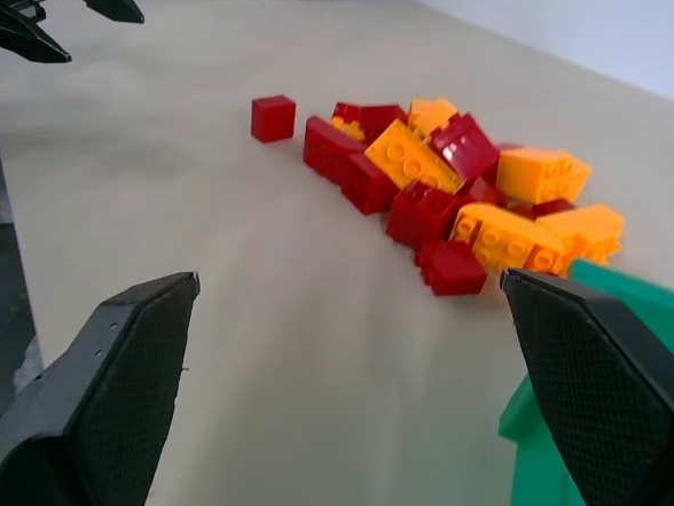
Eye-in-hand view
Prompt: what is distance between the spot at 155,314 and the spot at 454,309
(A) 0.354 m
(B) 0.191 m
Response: (B)

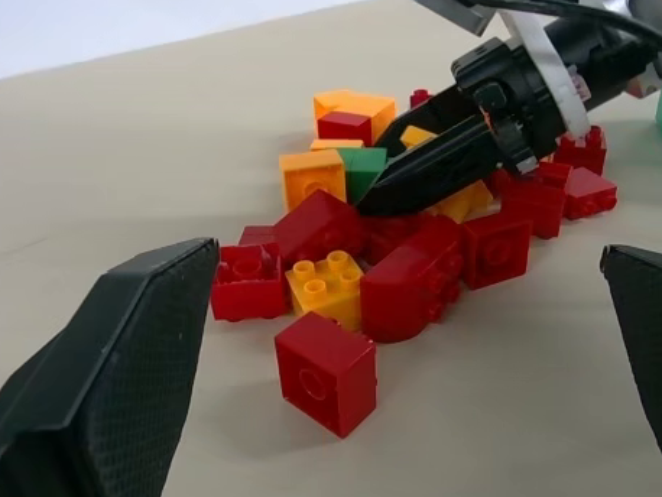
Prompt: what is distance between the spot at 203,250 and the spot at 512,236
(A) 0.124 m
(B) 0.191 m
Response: (B)

